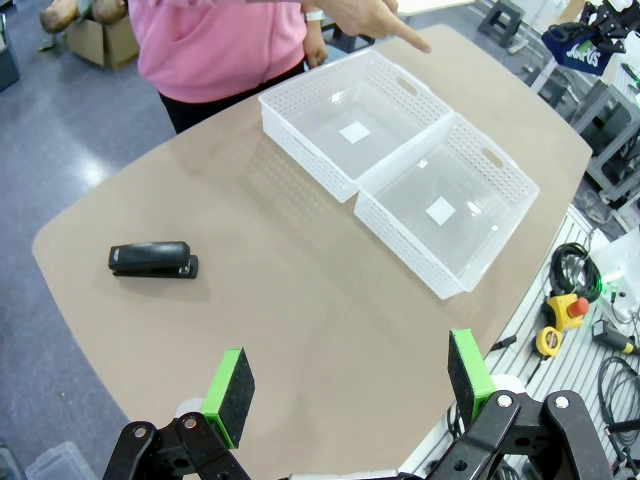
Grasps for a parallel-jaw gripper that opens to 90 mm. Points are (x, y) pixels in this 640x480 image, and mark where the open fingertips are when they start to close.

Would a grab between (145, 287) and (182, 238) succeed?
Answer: Yes

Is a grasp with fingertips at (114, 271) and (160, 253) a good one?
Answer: No

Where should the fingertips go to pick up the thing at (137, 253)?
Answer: [[149, 284], [161, 240]]

